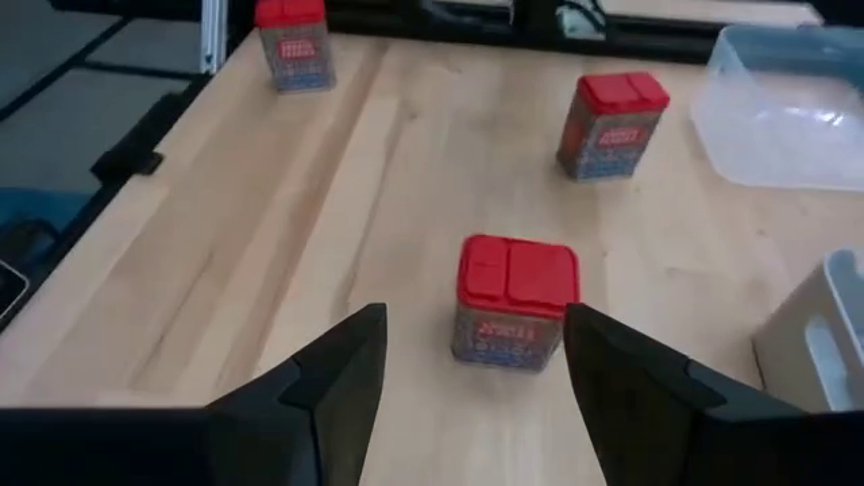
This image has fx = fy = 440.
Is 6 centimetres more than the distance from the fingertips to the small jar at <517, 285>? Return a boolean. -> False
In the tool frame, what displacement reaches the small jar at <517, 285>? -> 3.3 centimetres right, 4.6 centimetres down and 11.3 centimetres forward
